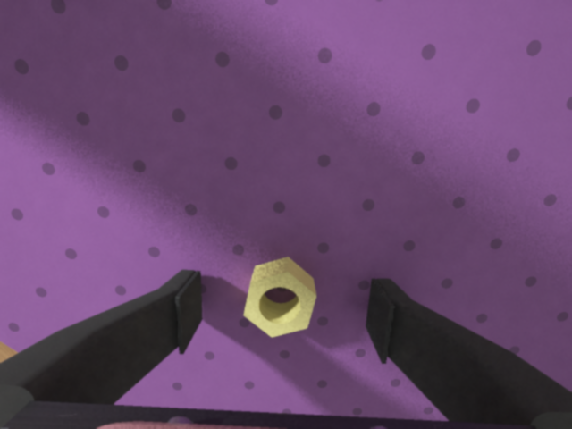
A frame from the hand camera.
[request] Quick one: the spot at (x=51, y=9) or the spot at (x=300, y=366), which is farther out from the camera?
[reply] spot at (x=300, y=366)
[request] Quick one: the spot at (x=264, y=392) or the spot at (x=475, y=235), which is farther out from the camera?
[reply] spot at (x=264, y=392)
[request] Find the distance between the spot at (x=264, y=392) and the nut near (x=280, y=312). I need it in cm. Number only.
[reply] 5.2
[request] Please report the distance between the lens and the nut near (x=280, y=312). I need it in cm. Number only.
[reply] 10.6
[request] How far away does the spot at (x=157, y=386) sit from the point where this was shot? I need it in cm. Number only.
[reply] 12.5
[request] Give me the range from the camera to the spot at (x=481, y=302). I need it in cm. Number only.
[reply] 11.2
